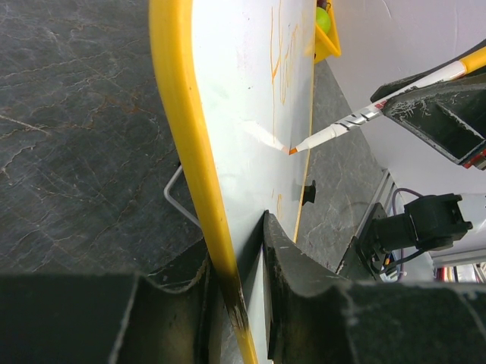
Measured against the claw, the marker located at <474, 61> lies right.
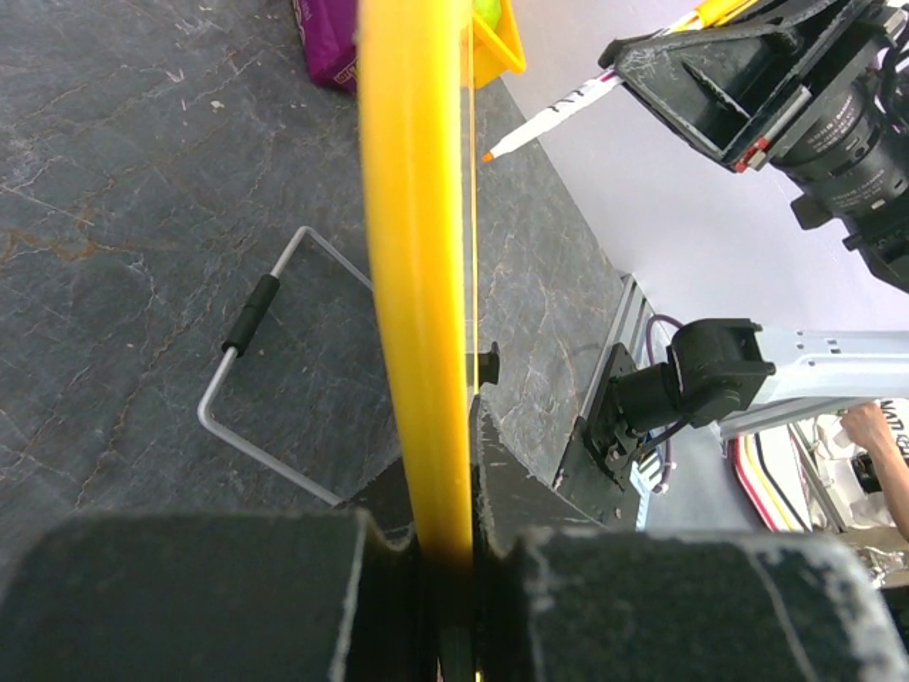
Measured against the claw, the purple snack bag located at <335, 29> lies left.
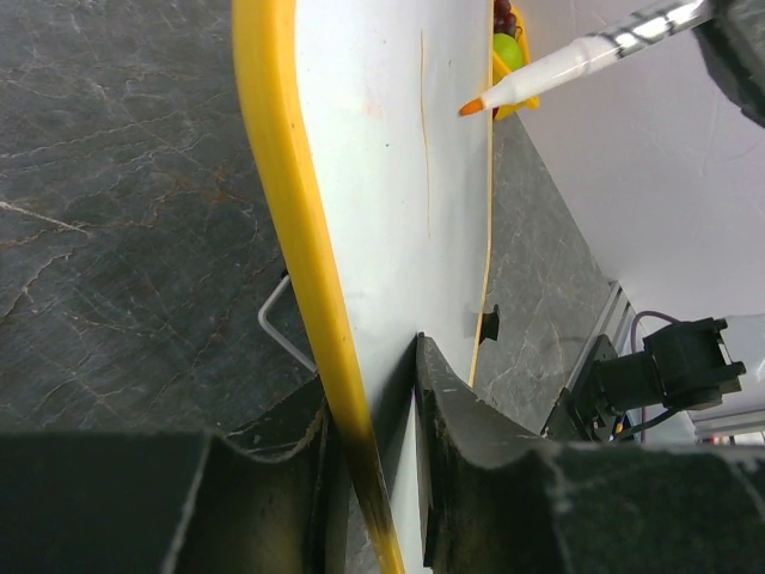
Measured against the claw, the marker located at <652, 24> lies right.
